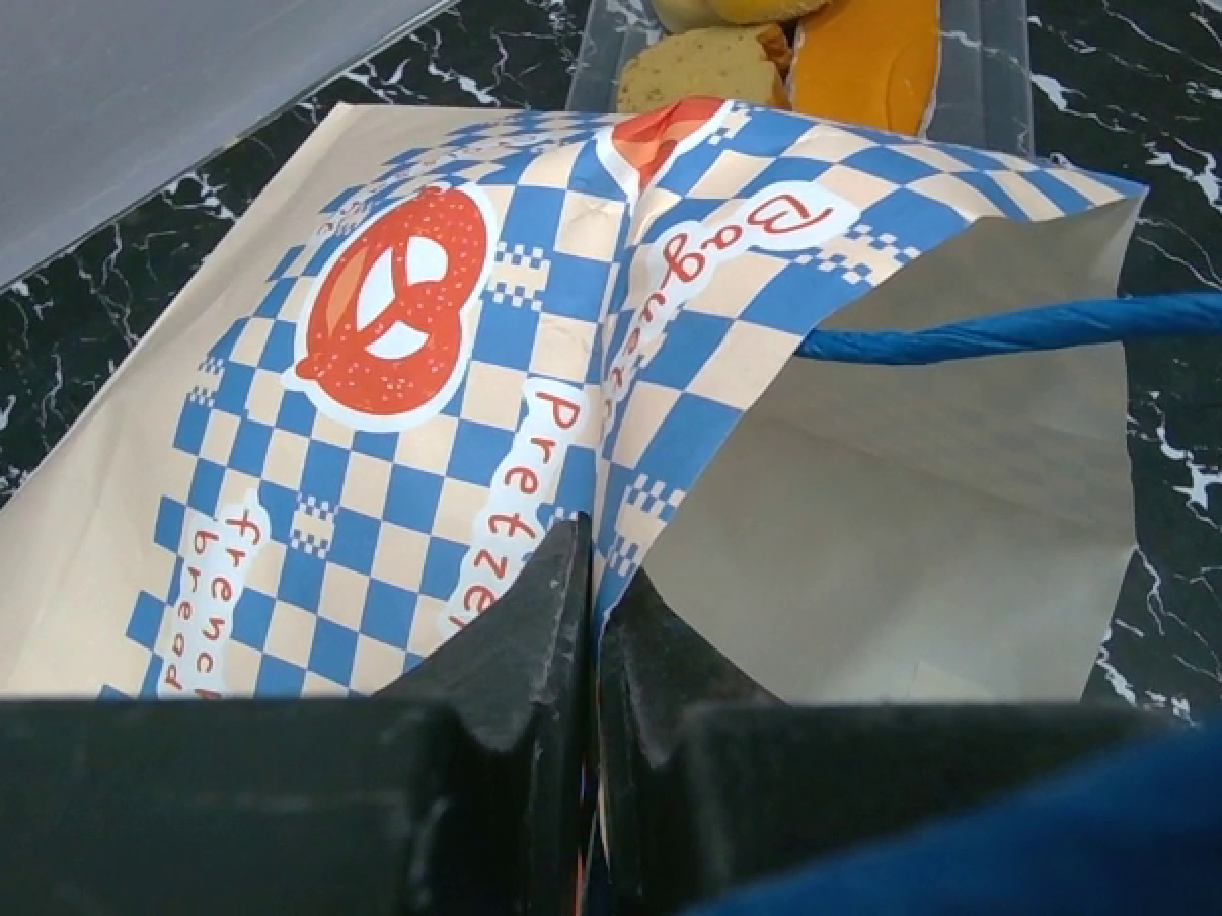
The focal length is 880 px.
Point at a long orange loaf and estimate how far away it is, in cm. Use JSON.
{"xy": [866, 63], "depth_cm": 43.6}
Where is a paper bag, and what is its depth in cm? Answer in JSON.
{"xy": [471, 343], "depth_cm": 16.5}
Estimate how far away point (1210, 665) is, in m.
0.349
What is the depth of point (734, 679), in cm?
8.5
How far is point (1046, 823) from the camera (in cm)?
3.1
